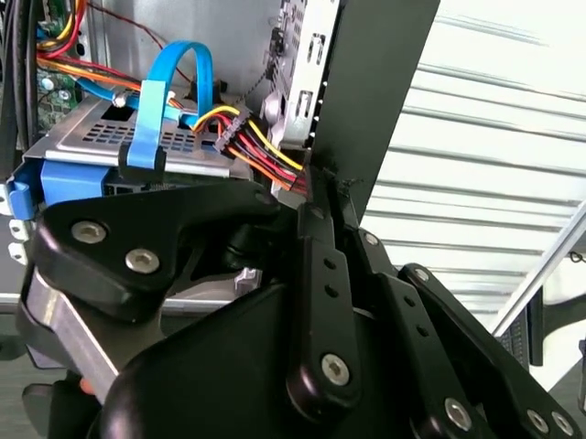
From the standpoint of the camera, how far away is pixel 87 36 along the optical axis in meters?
0.266

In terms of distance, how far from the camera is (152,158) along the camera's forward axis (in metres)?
0.111

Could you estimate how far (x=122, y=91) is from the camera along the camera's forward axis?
230 millimetres

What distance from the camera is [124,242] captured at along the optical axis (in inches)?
2.90

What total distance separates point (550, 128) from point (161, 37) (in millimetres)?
379

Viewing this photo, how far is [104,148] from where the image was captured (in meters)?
0.185

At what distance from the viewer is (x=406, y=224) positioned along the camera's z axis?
0.421 m

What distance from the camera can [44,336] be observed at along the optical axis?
0.075m

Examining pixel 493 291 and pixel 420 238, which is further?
pixel 493 291

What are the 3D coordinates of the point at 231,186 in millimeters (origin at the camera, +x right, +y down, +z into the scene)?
(-19, -10, 112)

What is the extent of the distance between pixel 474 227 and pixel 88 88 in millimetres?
420

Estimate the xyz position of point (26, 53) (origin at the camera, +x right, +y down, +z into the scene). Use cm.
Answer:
(-15.0, -9.3, 20.3)

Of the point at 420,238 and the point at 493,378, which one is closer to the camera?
the point at 493,378

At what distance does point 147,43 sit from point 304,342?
0.288 metres

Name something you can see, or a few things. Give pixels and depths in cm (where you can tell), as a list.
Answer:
- light-blue flat data cable (165, 82)
- perforated metal cage (101, 133): 20.0 cm

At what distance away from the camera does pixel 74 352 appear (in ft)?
0.223

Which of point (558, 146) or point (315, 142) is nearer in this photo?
point (315, 142)

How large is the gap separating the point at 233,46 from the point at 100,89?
4.30 inches
